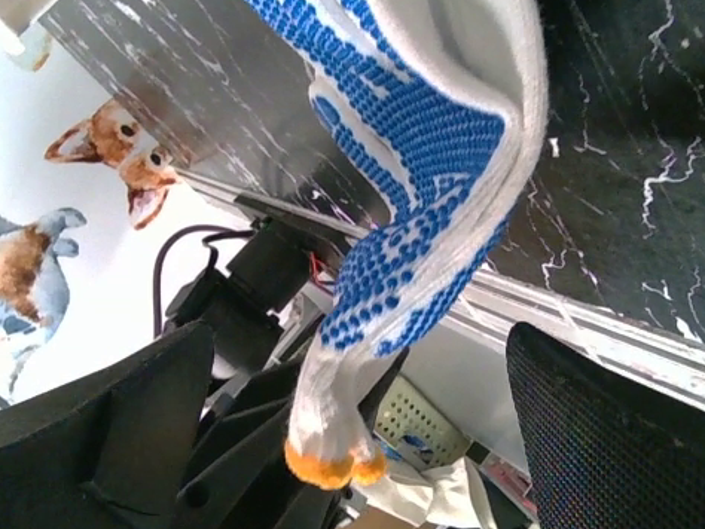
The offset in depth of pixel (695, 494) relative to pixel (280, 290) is -0.433 m.
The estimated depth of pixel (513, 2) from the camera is 0.109 m.
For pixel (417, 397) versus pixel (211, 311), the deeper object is pixel (417, 397).
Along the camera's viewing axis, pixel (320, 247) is 0.472 m out.
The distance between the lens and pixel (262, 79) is 0.290 m.
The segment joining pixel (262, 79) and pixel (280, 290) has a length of 0.237 m.
